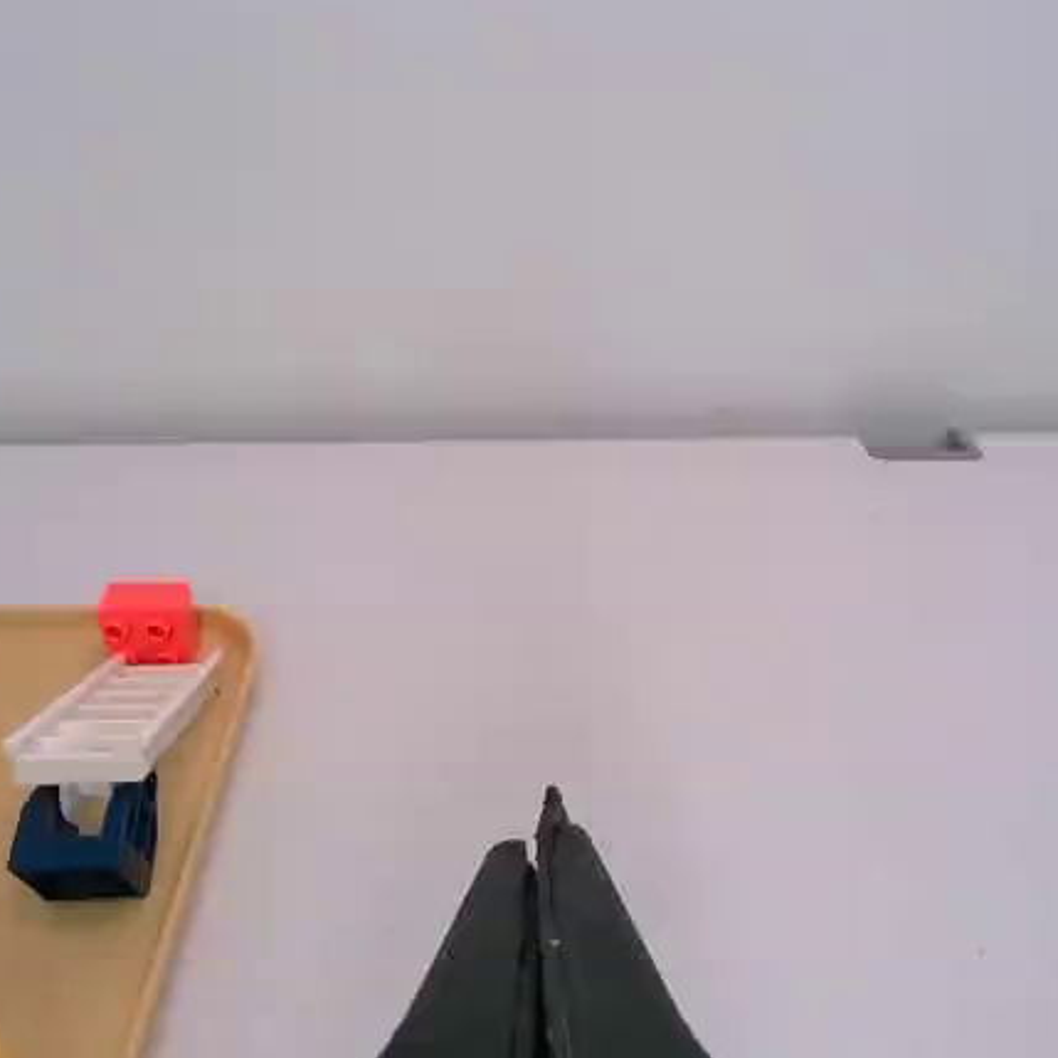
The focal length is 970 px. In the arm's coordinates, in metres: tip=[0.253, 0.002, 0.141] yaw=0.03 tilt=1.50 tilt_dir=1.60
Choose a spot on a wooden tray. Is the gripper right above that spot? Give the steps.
Wooden tray: pixel (70, 995)
Where the gripper would land: below the picture
Offset right in the picture: about -0.136 m
Offset up in the picture: about 0.106 m
Picture right, in the arm's axes = (cos(yaw), sin(yaw)) = (cos(0.03), sin(0.03)) = (1.000, 0.030)
Picture up, in the arm's axes = (-sin(yaw), cos(yaw)) = (-0.030, 1.000)
Move = offset right * picture right + offset up * picture up = -0.136 * (1.000, 0.030) + 0.106 * (-0.030, 1.000) = (-0.139, 0.102) m
Target = tip + move = (0.253, 0.002) + (-0.139, 0.102) = (0.114, 0.104) m
Distance to move = sqrt((-0.139)^2 + 0.102^2) = 0.172 m
Lined up (within 0.02 m)? 0.172 >= 0.02, so no
